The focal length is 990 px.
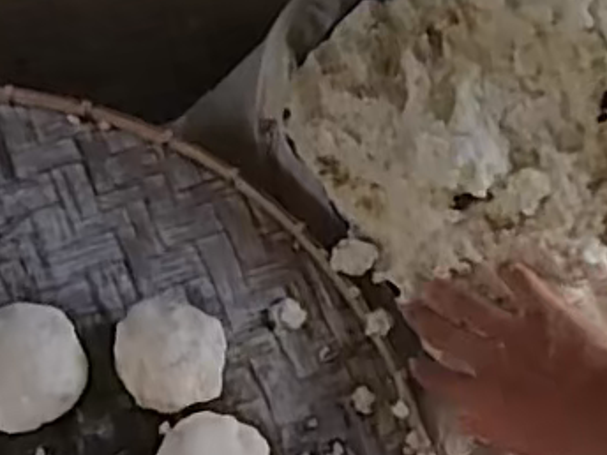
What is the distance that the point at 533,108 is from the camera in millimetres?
695

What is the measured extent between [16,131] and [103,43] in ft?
0.50

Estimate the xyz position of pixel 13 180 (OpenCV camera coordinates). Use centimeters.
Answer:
(-21.9, -3.5, 73.4)

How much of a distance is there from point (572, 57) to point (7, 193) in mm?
418

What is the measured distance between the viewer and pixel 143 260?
71.8 cm

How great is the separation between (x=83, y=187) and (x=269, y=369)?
0.20 m

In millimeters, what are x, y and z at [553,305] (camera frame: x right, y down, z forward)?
(153, 48, 613)

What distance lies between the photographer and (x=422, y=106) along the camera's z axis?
0.70m

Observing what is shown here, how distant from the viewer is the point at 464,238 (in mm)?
690

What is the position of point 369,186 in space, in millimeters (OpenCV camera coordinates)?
(47, -30, 708)

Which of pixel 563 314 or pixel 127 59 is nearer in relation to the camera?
pixel 563 314

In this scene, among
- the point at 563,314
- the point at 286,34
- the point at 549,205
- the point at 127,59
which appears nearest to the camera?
the point at 563,314

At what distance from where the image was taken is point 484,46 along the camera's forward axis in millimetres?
704

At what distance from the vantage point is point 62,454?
650 millimetres

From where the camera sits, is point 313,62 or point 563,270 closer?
point 563,270

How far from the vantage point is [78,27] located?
84.4 cm

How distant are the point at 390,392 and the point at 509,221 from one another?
0.479 feet

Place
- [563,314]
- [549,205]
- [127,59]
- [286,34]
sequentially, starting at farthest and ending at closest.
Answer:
[127,59]
[286,34]
[549,205]
[563,314]

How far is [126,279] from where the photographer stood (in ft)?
2.33

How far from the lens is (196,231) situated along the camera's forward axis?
0.74 metres

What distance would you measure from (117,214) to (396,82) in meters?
0.23

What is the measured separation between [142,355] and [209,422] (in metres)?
0.06

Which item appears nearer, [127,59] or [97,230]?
[97,230]
